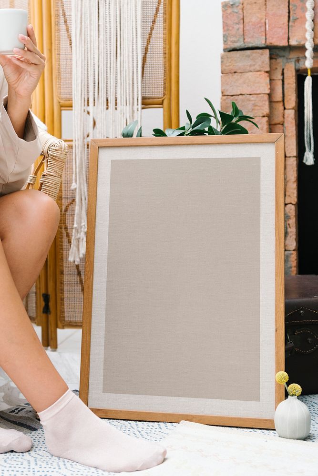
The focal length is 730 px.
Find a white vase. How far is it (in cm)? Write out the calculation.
Pixel: (292, 419)
Edge pixels: (288, 397), (297, 439)
Size in the image = √((297 - 288)² + (439 - 397)²) = 43 px
Real size ≈ 8.4 cm
Depth = focal length × real size / size in the image = 730 × 8.4 / 43 = 142.6 cm
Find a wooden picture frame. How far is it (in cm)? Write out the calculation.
Pixel: (199, 302)
Edge pixels: (179, 419), (189, 138)
Size in the image = √((189 - 179)² + (419 - 138)²) = 281 px
Real size ≈ 58.5 cm
Depth = focal length × real size / size in the image = 730 × 58.5 / 281 = 152.0 cm
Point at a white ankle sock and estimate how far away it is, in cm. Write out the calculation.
Pixel: (94, 439)
Edge pixels: (38, 414), (156, 465)
Size in the image = √((156 - 38)² + (465 - 414)²) = 129 px
Real size ≈ 22.9 cm
Depth = focal length × real size / size in the image = 730 × 22.9 / 129 = 129.6 cm
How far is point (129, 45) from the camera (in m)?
2.27
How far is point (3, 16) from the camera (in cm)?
128.8
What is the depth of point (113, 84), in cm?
229.0
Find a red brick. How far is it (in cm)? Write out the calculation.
Pixel: (248, 104)
Edge pixels: (220, 101), (269, 106)
Size in the image = √((269 - 220)² + (106 - 101)²) = 49 px
Real size ≈ 15.2 cm
Depth = focal length × real size / size in the image = 730 × 15.2 / 49 = 226.4 cm
